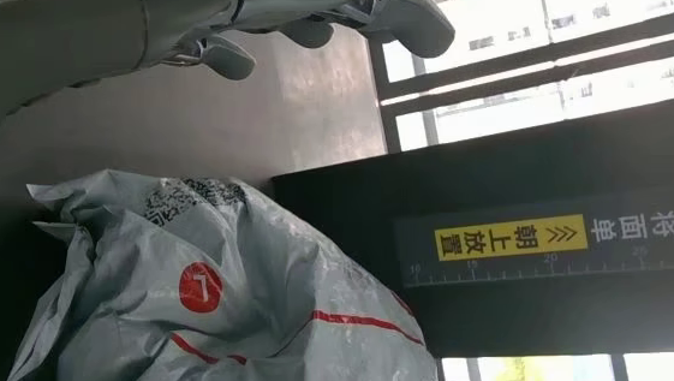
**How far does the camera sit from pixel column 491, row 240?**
351 millimetres

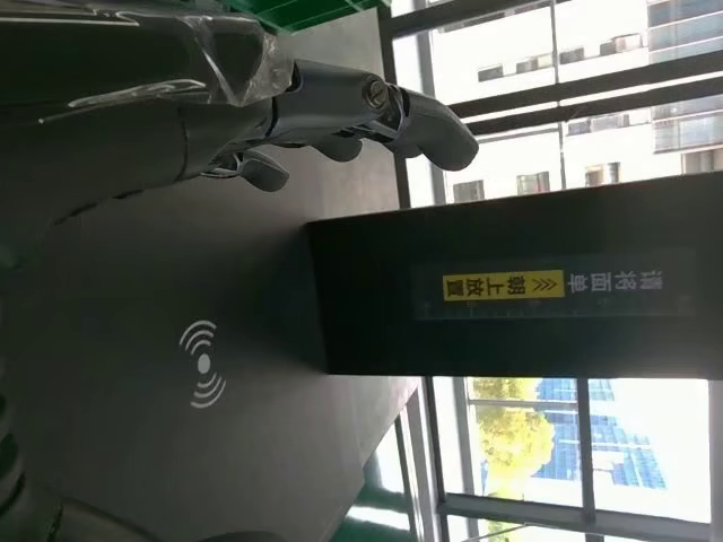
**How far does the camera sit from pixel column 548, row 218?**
377 millimetres

